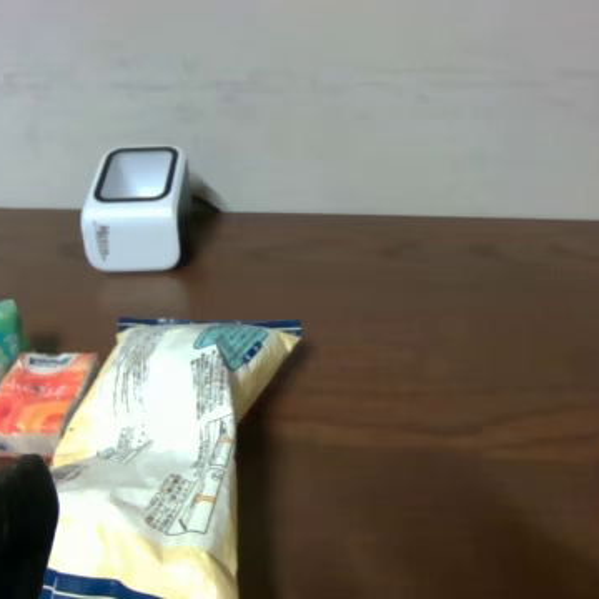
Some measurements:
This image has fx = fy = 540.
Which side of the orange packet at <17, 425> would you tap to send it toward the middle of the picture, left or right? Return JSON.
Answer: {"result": "left"}
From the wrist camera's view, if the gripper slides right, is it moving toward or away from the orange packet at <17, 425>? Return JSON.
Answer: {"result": "away from"}
